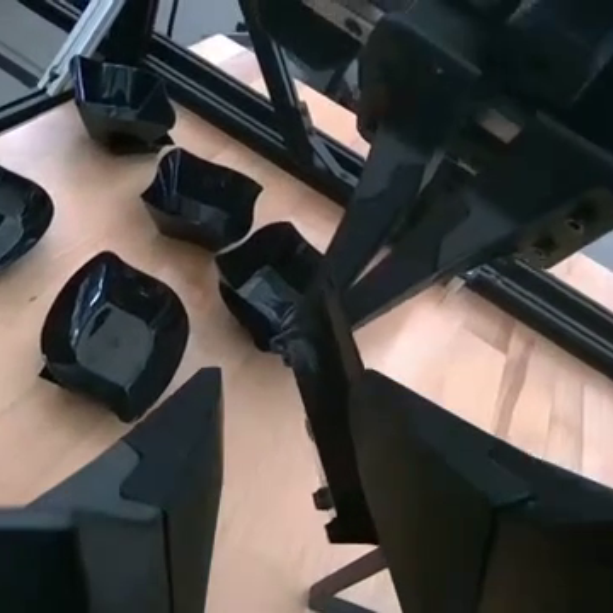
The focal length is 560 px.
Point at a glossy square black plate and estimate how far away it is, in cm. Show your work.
Pixel: (200, 196)
Opposite edges: (152, 183), (251, 223)
Span in the image = sqrt((251 - 152)**2 + (223 - 183)**2) = 107 px
Physical span ~ 10.4 cm
Distance = focal length * physical span / span in the image = 560 * 10.4 / 107 = 54.4 cm
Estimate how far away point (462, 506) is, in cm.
6.3
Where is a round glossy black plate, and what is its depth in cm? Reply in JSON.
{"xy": [123, 108], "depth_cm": 58.7}
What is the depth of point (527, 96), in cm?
14.2
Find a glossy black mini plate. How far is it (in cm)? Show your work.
Pixel: (116, 329)
Opposite edges: (55, 302), (175, 370)
Span in the image = sqrt((175 - 55)**2 + (370 - 302)**2) = 138 px
Physical span ~ 9.7 cm
Distance = focal length * physical span / span in the image = 560 * 9.7 / 138 = 39.4 cm
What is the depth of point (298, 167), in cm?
68.7
